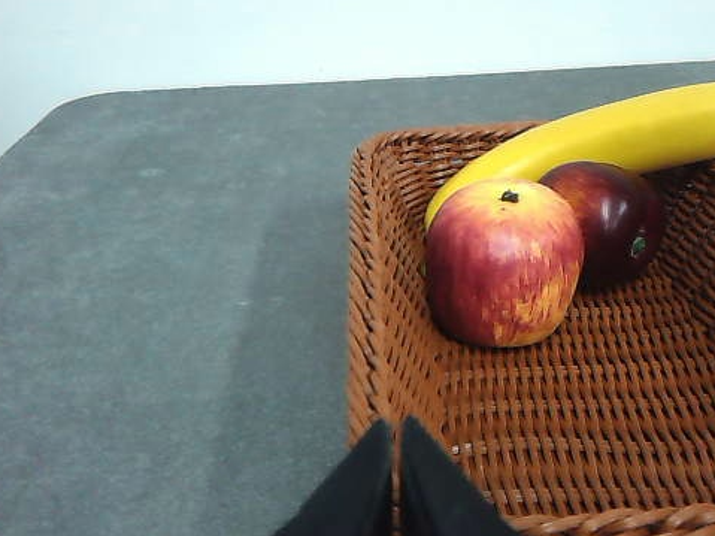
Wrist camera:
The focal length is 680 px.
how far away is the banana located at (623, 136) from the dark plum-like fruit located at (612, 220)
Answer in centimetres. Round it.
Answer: 6 centimetres
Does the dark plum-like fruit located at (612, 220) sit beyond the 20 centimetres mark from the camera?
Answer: Yes
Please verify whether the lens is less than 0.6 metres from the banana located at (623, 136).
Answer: Yes
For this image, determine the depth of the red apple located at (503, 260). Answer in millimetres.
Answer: 274 millimetres
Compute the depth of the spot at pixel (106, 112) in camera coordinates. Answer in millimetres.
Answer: 659 millimetres
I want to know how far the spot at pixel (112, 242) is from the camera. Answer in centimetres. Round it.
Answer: 43 centimetres
